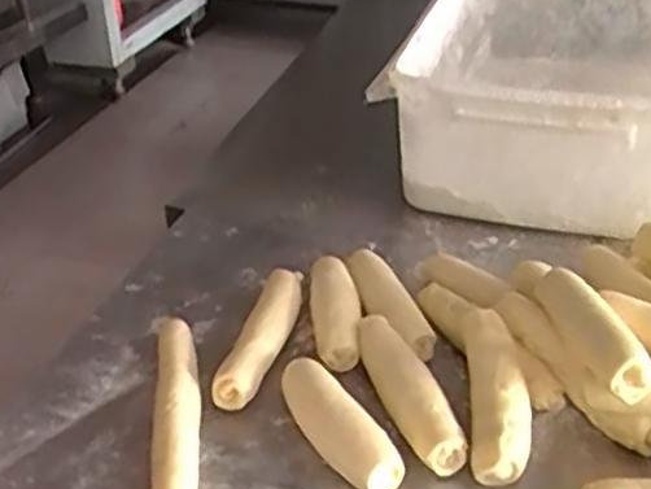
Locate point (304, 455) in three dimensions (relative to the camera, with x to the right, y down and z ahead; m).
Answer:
(-0.011, 0.111, 0.466)

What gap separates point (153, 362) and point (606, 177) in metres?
0.331

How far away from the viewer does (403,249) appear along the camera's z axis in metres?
0.655

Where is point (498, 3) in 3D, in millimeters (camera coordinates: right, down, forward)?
(183, -255, 924)

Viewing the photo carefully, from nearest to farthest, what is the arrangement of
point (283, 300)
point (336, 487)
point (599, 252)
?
point (336, 487), point (283, 300), point (599, 252)

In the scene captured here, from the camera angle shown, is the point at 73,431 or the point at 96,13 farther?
the point at 96,13

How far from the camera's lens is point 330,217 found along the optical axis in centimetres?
69.0

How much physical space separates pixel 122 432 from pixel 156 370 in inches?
1.96

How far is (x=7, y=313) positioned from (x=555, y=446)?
214.8 cm

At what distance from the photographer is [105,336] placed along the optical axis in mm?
567

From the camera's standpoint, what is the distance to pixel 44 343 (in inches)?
92.69

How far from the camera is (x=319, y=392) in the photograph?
0.469m

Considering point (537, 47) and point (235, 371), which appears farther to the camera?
point (537, 47)

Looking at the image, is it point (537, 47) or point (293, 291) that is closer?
point (293, 291)

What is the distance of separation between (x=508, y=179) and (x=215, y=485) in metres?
0.316

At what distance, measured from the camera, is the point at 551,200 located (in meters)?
0.639

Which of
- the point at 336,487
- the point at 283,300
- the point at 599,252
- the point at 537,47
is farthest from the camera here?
the point at 537,47

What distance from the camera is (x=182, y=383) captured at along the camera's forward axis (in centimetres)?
49.3

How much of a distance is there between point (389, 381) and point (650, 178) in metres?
0.254

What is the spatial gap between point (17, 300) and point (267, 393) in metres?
2.062

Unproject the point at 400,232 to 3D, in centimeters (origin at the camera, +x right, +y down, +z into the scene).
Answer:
(5.7, -0.9, 66.6)

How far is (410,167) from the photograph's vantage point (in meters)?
0.673

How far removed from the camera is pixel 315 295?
0.554 meters
